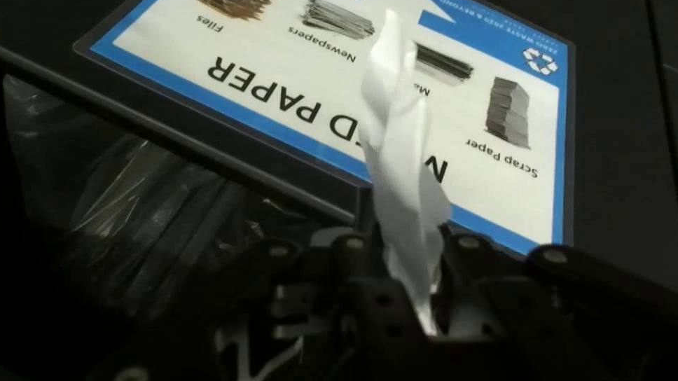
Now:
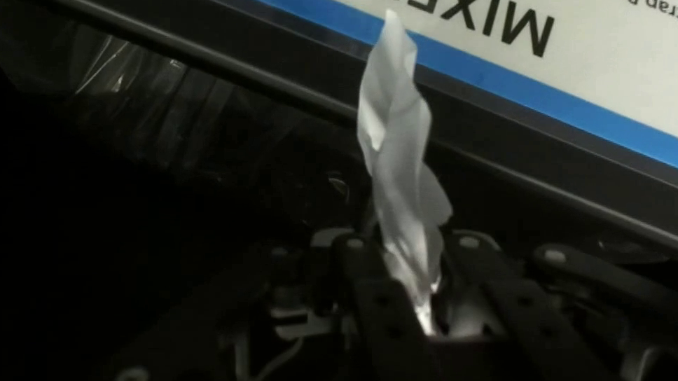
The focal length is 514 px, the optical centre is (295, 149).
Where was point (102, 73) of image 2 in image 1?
[101, 215]
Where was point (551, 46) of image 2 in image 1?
[446, 177]
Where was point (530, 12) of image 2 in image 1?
[432, 157]
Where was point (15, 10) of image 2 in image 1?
[59, 147]
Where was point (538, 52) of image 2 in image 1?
[438, 180]
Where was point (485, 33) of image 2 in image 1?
hidden
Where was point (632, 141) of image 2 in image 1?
[501, 239]
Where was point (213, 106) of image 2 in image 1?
[185, 262]
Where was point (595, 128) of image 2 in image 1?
[477, 229]
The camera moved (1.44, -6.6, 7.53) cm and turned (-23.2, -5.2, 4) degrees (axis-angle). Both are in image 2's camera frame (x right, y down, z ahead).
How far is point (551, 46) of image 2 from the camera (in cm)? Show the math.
In image 1: (446, 177)
Lens distortion: small
Without the rotation = (446, 177) rotated by (23.2, 5.2, -4) degrees = (505, -56)
Parallax in y = -56 - 46 = -102 px
Pixels from centre = -56 - 149 = -205 px
Depth = (focal length * move down - pixels from centre * move ahead) / parallax = (514 * (-6.6) - (-205) * 7.53) / (-102) = (-3392.4 - (-1543.65)) / (-102) = -1848.75 / (-102) = 18.1 cm
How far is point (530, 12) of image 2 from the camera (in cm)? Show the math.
In image 1: (432, 157)
Lens distortion: small
Without the rotation = (432, 157) rotated by (23.2, 5.2, -4) degrees = (491, -78)
Parallax in y = -78 - 12 = -90 px
Pixels from centre = -78 - 149 = -227 px
Depth = (focal length * move down - pixels from centre * move ahead) / parallax = (514 * (-6.6) - (-227) * 7.53) / (-90) = (-3392.4 - (-1709.31)) / (-90) = -1683.09 / (-90) = 18.7 cm
